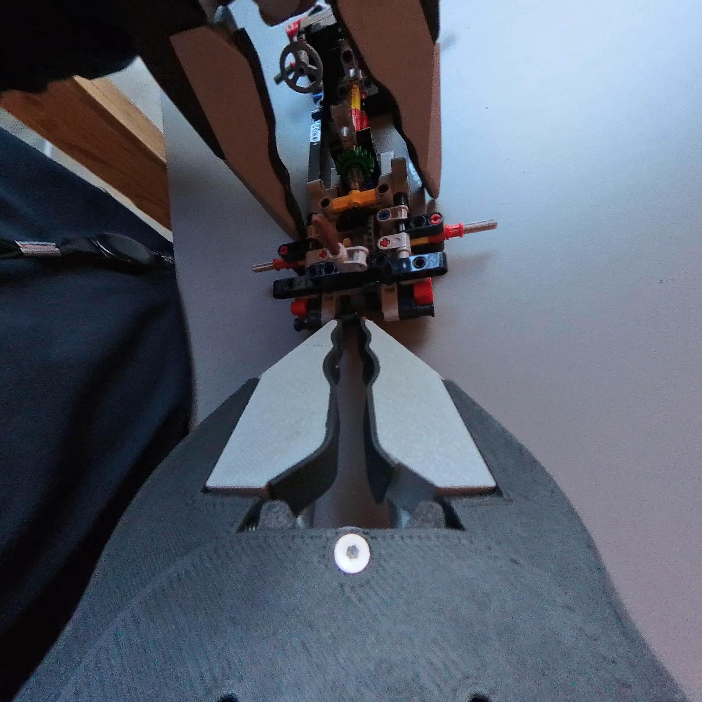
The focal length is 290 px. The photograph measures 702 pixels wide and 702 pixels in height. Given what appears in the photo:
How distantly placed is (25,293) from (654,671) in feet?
0.800

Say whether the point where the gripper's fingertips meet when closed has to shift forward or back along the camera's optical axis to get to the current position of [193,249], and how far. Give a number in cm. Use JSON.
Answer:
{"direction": "forward", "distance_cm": 7.5}

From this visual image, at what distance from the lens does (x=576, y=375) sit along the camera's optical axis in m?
0.127

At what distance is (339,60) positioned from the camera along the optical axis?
0.568 feet

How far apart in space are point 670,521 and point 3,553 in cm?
26.0

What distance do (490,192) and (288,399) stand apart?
158mm

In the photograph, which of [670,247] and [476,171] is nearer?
[670,247]

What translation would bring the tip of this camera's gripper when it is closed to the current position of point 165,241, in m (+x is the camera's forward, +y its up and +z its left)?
(0.102, 0.080, 0.160)

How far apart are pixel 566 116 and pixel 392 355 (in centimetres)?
17.1

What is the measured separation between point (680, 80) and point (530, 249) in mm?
109

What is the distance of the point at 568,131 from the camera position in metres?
0.156

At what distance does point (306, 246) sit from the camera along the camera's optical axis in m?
0.158

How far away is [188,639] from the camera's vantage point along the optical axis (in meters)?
0.041

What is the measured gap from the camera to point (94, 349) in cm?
15.7

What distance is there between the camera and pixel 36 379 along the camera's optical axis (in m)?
0.138

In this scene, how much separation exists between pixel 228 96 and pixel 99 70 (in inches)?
7.69

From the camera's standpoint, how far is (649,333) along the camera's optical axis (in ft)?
0.401

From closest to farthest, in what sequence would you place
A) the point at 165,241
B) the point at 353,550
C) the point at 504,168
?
the point at 353,550
the point at 504,168
the point at 165,241

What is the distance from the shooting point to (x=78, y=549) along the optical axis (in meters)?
0.139

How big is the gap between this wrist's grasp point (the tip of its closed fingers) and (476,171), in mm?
114

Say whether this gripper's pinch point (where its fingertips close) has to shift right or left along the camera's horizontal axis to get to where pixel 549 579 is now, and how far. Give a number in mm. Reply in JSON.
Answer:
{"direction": "right", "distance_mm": 34}

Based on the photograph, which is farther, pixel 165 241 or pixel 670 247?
pixel 165 241

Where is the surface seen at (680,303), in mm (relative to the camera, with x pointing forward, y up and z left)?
(122, 20, -136)

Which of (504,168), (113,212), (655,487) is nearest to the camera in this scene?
(655,487)

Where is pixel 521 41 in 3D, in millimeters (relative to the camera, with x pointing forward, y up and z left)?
(180, 189, -104)

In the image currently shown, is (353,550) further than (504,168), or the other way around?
(504,168)

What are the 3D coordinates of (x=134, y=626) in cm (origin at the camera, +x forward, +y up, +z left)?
(4.2, -3.9, 3.1)
